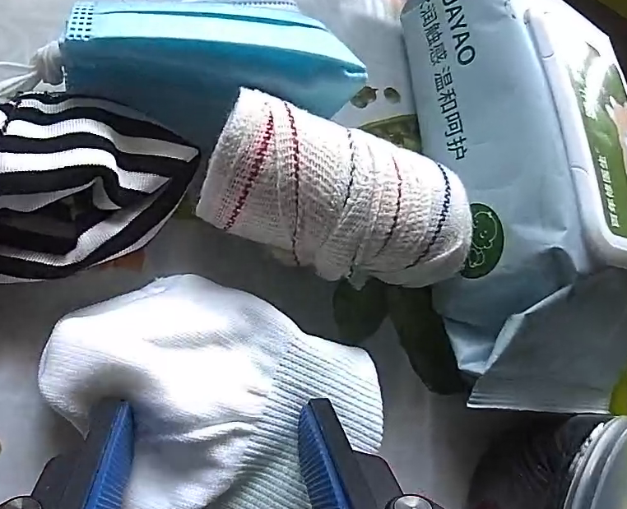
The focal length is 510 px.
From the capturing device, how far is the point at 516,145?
0.496ft

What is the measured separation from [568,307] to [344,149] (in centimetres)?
8.6

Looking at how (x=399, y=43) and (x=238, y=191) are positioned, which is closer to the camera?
(x=238, y=191)

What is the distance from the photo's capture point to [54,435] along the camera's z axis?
0.12 metres

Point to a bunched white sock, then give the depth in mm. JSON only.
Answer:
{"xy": [207, 375], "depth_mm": 116}

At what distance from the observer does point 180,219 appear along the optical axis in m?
0.15

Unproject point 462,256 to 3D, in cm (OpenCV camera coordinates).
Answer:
(4.3, 0.0, 14.1)

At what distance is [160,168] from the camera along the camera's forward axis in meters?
0.13

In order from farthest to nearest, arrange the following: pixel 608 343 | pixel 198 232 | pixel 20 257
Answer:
pixel 608 343 > pixel 198 232 > pixel 20 257

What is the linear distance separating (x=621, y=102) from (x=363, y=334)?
0.14 meters

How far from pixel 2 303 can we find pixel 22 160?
4.3 cm

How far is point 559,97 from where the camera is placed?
0.479ft

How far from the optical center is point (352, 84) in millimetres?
142

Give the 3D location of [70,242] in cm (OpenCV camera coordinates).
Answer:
(-6.0, -0.3, 11.6)

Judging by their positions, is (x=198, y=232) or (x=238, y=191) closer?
(x=238, y=191)

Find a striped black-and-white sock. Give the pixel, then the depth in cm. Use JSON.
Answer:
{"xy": [51, 194], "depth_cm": 10.8}

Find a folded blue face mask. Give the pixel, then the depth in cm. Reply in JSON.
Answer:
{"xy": [207, 50], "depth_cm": 12.4}

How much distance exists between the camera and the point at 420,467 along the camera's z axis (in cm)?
16.9

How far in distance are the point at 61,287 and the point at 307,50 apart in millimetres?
96

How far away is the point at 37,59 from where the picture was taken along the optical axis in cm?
12.0

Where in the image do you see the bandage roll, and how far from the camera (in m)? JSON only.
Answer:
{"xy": [339, 202], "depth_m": 0.126}
